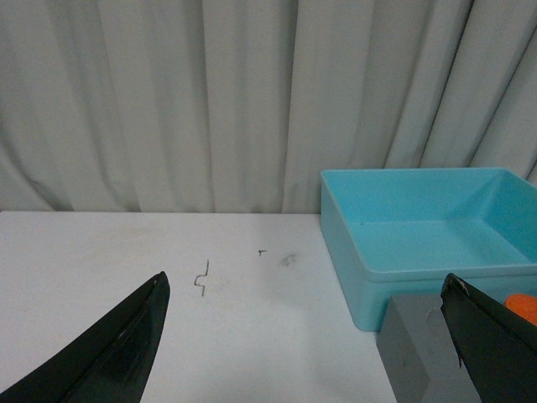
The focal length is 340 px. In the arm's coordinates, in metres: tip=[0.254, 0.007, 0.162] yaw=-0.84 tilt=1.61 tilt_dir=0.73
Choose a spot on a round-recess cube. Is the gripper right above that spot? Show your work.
Round-recess cube: at (415, 348)
Where the gripper would land: below the picture
Gap right in the picture ≈ 0.123 m
Gap up in the picture ≈ 0.114 m
Picture right, in the arm's axes = (cos(yaw), sin(yaw)) = (cos(-0.84), sin(-0.84)) = (0.667, -0.745)
Picture up, in the arm's axes = (-sin(yaw), cos(yaw)) = (0.745, 0.667)
Move = gap right × picture right + gap up × picture up = 0.123 × (0.667, -0.745) + 0.114 × (0.745, 0.667) = (0.167, -0.016) m
Goal = tip + move = (0.254, 0.007) + (0.167, -0.016) = (0.421, -0.009) m
Distance to move = √(0.167² + (-0.016)²) = 0.168 m
Lined up (within 0.02 m)? 0.168 ≥ 0.02, so no
